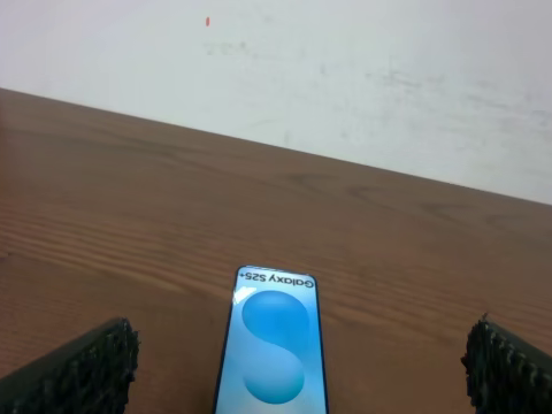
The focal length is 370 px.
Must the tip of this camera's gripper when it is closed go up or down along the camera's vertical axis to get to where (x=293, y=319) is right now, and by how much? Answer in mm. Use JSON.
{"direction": "down", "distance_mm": 59}

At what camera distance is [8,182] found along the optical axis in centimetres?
42.8

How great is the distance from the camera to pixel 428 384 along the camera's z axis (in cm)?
28.1

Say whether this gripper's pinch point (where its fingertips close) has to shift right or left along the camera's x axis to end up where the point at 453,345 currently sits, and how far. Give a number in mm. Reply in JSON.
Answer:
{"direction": "right", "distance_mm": 151}

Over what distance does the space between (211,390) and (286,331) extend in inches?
2.77

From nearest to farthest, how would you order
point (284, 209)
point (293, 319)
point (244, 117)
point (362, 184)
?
point (293, 319), point (284, 209), point (362, 184), point (244, 117)

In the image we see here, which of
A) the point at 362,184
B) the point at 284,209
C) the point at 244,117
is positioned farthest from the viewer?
the point at 244,117

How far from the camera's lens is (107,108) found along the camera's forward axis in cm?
63.7

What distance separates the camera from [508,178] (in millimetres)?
587

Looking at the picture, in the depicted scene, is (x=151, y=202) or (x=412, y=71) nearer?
(x=151, y=202)

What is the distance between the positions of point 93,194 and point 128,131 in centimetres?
18.5

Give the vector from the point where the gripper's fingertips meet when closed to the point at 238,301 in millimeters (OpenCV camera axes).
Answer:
(-37, 45, 220)

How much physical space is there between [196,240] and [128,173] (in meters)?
0.159

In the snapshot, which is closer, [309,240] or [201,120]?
[309,240]

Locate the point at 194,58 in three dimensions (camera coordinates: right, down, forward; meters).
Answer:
(-0.122, -0.226, 0.576)

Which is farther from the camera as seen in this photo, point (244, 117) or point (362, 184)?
point (244, 117)

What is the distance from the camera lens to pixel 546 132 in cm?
54.3

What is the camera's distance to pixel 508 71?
512 mm

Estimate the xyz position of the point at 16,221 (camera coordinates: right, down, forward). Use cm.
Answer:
(-24.7, 1.4, 37.5)

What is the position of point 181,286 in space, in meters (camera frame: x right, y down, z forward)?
(-0.082, 0.070, 0.333)

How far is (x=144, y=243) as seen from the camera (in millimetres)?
375

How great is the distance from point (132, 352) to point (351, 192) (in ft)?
1.498

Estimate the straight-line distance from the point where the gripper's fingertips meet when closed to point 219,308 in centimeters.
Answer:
23.6

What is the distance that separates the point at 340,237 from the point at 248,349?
19.3 centimetres

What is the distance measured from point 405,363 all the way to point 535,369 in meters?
0.256

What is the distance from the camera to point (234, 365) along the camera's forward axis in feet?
0.869

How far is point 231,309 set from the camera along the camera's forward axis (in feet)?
1.009
